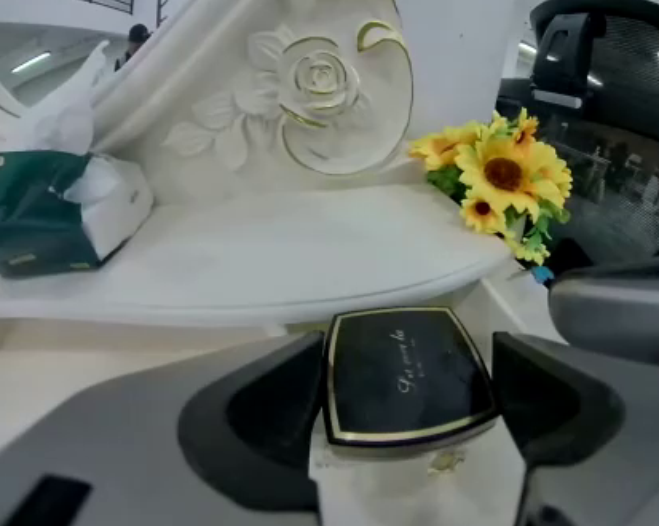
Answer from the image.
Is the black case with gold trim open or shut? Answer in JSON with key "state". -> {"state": "shut"}
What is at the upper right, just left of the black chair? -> yellow sunflowers
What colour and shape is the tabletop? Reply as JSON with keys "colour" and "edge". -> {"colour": "white", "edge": "curved"}
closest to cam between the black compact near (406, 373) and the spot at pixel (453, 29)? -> black compact near (406, 373)
